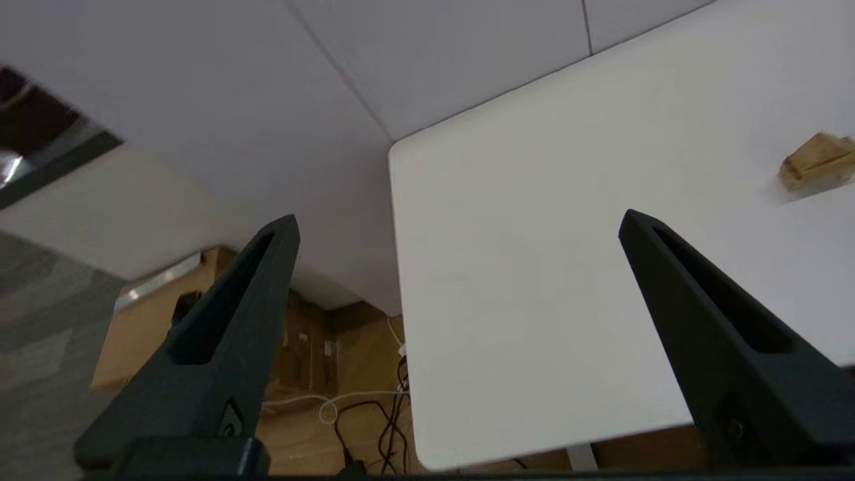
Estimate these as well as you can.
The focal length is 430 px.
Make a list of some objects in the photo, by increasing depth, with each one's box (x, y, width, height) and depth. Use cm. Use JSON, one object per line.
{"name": "small brown wooden block", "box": [779, 132, 76, 58], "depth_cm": 47.7}
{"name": "brown cardboard box", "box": [92, 248, 142, 145], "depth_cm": 115.7}

